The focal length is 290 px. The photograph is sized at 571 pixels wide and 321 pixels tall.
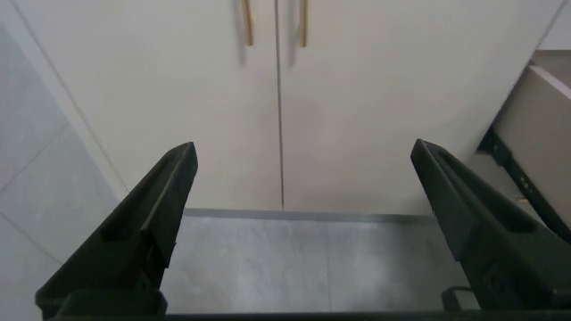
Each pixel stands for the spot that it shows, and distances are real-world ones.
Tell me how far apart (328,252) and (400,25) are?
2.090 ft

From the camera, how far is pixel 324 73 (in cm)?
52.7

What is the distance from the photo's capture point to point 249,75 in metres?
0.534

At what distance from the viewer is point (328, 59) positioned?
507 mm

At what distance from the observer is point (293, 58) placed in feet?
1.668

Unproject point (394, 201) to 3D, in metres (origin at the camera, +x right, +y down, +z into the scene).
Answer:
(0.293, 0.096, 0.781)

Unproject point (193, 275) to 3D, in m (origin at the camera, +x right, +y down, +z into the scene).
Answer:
(-0.263, 0.314, 0.832)

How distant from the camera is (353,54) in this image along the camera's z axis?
0.498m

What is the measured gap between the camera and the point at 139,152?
68.9 cm

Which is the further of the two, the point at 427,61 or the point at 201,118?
the point at 201,118

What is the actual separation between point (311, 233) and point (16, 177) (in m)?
0.722

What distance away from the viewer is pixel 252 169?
2.351 ft

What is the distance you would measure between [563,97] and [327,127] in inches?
14.98

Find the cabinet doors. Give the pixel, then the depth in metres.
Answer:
(358, 106), 0.573 metres

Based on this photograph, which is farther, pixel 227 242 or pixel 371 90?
pixel 227 242

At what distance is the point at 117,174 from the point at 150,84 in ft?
1.024

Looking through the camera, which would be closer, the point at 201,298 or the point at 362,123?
the point at 362,123

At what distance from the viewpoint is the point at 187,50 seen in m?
0.504
